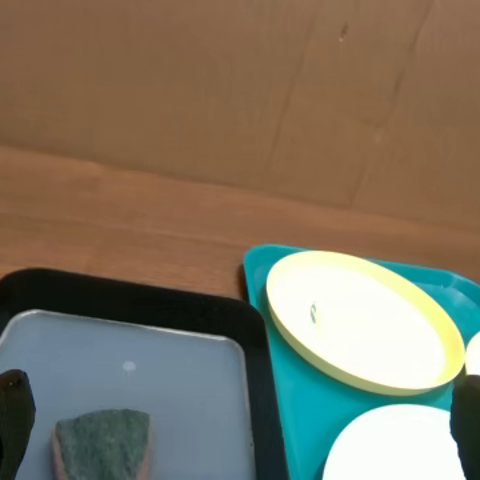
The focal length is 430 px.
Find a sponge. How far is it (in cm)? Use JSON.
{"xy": [102, 440], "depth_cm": 22.8}
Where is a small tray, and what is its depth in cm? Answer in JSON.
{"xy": [320, 404], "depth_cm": 31.4}
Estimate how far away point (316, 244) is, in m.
0.535
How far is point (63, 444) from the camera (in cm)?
22.3
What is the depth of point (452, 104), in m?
0.607
